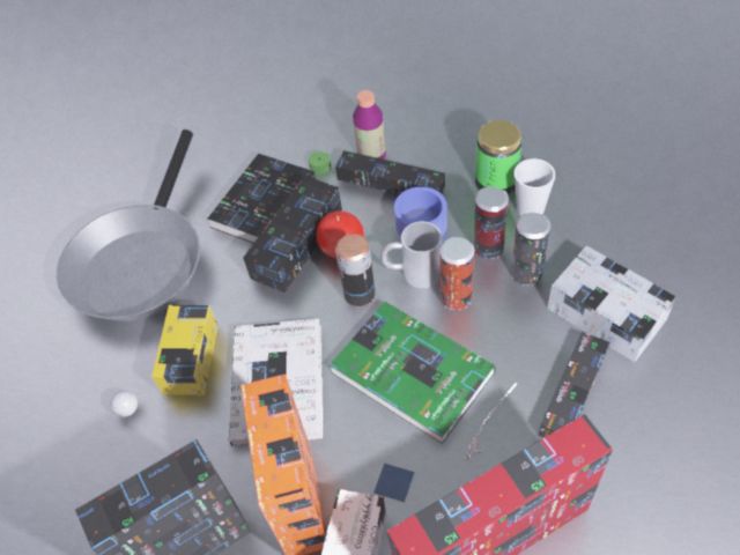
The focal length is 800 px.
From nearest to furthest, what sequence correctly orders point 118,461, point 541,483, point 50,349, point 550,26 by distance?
point 541,483, point 118,461, point 50,349, point 550,26

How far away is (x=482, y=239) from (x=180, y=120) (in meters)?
0.692

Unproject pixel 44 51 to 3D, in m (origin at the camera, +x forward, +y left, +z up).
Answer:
(1.789, 0.713, 0.496)

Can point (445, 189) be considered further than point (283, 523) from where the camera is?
Yes

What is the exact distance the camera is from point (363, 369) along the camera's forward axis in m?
1.229

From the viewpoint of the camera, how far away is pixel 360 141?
147.6cm

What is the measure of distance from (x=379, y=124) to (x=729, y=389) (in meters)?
0.741

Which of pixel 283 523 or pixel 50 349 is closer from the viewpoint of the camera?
pixel 283 523

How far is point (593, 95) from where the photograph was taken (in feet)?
5.187

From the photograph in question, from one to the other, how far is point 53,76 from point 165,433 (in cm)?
91.5

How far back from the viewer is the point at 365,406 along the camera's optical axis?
3.995ft

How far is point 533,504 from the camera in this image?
0.923 metres

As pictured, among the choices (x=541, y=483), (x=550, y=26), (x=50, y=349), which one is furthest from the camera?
(x=550, y=26)

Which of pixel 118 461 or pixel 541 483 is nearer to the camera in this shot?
pixel 541 483

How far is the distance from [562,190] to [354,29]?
633 mm

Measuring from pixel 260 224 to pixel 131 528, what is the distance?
0.623 metres

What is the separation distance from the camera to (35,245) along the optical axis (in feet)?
4.789

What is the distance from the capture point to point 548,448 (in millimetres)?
934

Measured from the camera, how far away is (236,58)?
1.729 meters

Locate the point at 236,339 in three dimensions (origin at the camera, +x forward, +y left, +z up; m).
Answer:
(1.283, 0.212, -0.099)

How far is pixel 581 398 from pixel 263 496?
0.494m

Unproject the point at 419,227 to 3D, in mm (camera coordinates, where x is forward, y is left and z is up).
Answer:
(1305, -81, 83)

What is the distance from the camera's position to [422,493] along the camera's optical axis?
113.0 cm
